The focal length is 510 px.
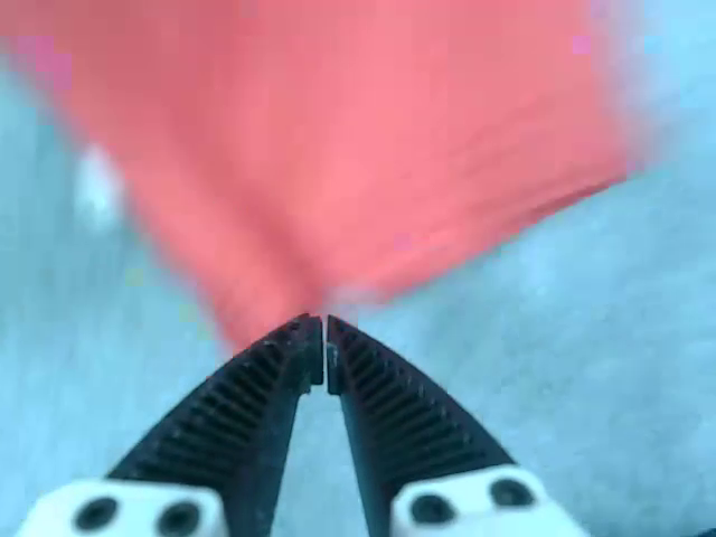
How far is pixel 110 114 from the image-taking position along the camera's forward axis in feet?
0.536

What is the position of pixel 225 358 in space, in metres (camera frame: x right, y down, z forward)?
(-0.049, 0.038, 0.198)

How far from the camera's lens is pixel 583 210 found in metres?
0.182

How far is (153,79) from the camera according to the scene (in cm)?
16.0

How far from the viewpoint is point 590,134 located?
172 mm

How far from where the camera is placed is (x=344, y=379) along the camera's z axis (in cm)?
11.1

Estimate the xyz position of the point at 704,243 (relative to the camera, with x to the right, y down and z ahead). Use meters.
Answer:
(0.131, -0.007, 0.189)

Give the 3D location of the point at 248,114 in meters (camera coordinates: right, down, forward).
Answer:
(-0.033, -0.048, 0.165)

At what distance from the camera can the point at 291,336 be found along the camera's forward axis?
123mm

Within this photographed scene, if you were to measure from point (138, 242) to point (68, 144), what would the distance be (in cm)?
3.8

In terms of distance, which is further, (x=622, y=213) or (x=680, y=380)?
(x=680, y=380)

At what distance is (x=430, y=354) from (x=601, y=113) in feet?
0.344

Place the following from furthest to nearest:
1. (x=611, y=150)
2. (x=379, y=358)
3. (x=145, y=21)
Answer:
(x=611, y=150)
(x=145, y=21)
(x=379, y=358)

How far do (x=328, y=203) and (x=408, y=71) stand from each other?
5.0cm

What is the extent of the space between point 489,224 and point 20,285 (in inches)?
6.68

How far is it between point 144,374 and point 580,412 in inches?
6.99

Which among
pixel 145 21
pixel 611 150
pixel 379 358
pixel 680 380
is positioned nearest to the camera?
pixel 379 358

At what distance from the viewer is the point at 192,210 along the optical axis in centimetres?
17.6

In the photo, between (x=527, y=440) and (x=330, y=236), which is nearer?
(x=330, y=236)

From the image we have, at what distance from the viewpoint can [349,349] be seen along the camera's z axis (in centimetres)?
12.0

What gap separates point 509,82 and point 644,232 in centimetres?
7.6

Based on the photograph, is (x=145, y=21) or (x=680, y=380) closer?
(x=145, y=21)

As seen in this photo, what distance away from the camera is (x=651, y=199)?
0.182m
